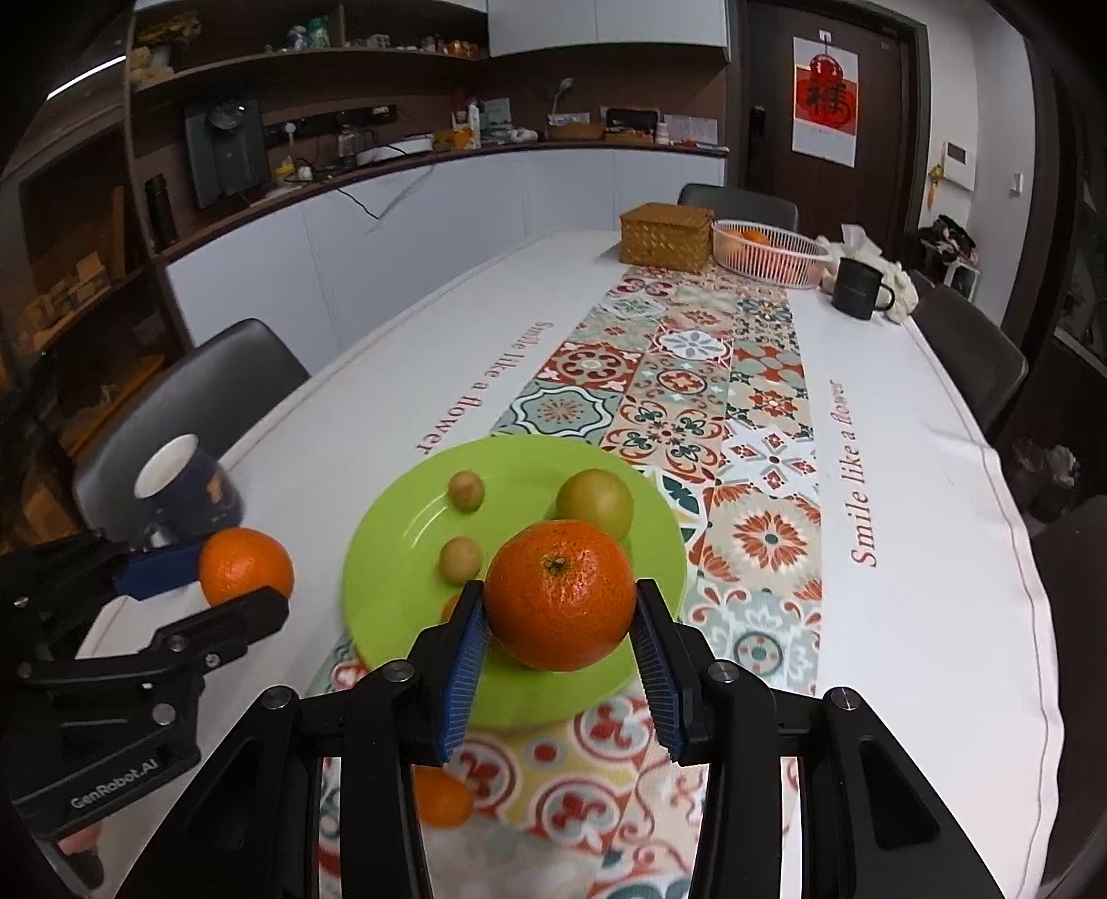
The orange @ <559, 585> is roughly 38 millimeters across.
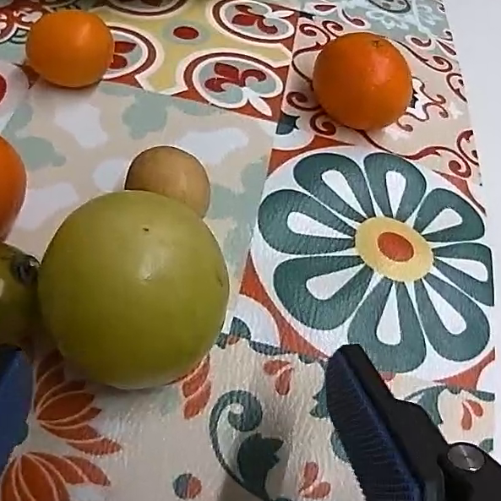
The large green fruit @ <130, 270> is roughly 44 millimeters across.
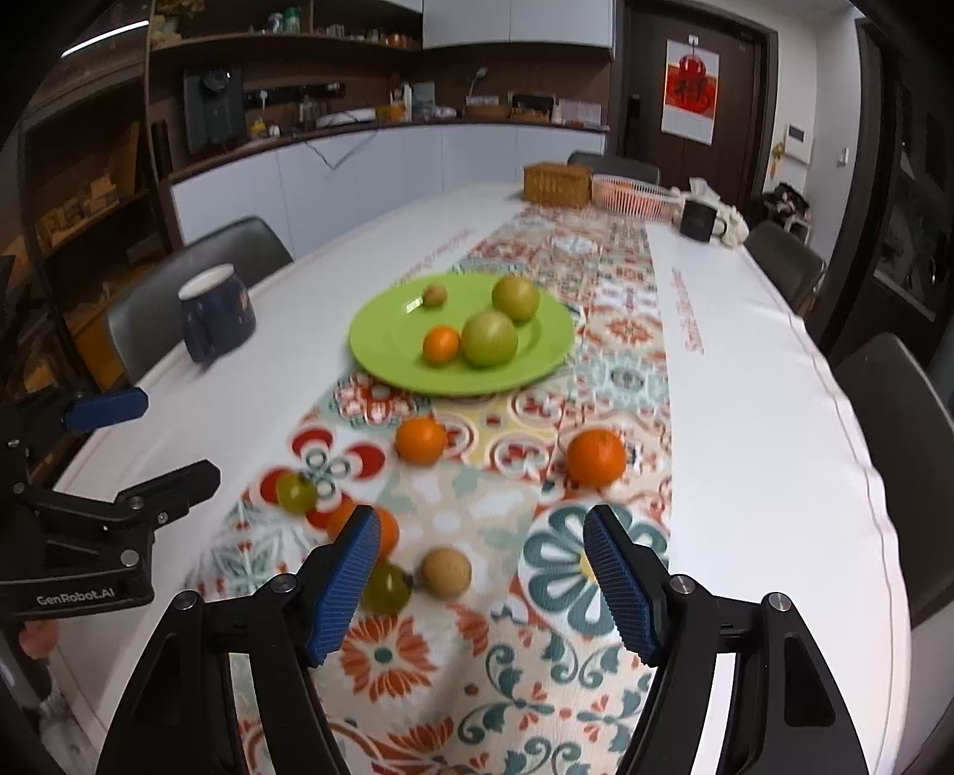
The big green fruit @ <488, 337> is roughly 45 millimeters across.
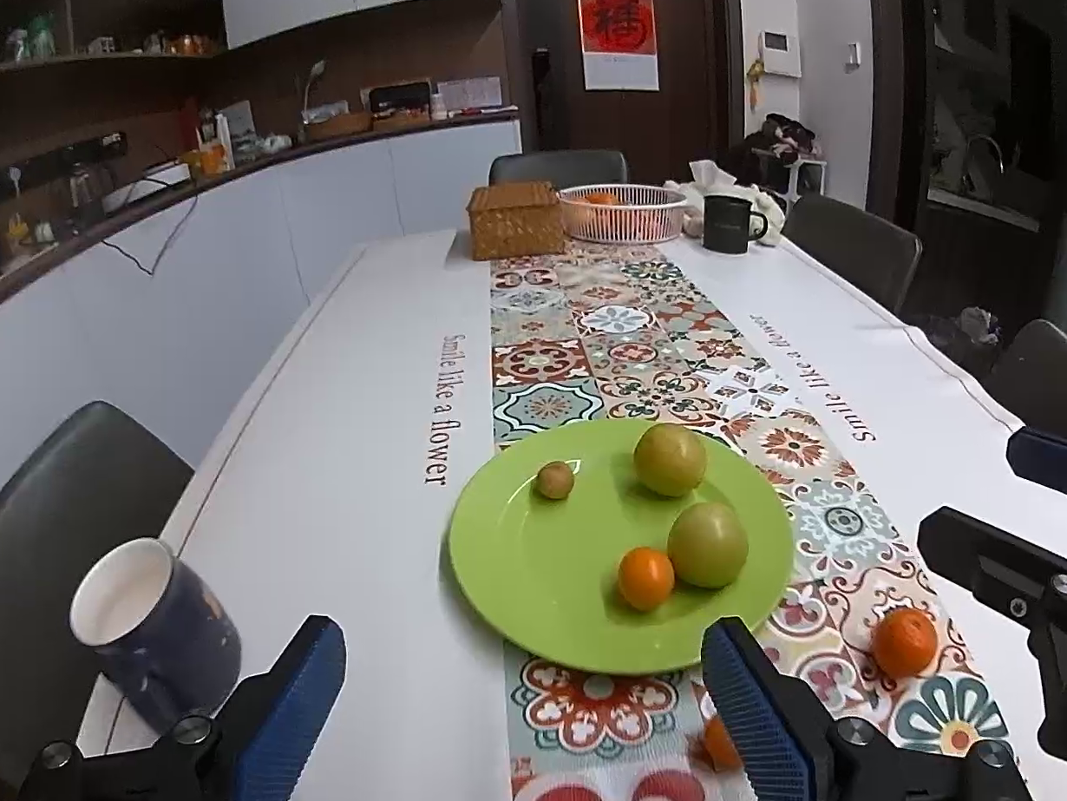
The small orange @ <647, 571> is roughly 31 millimeters across.
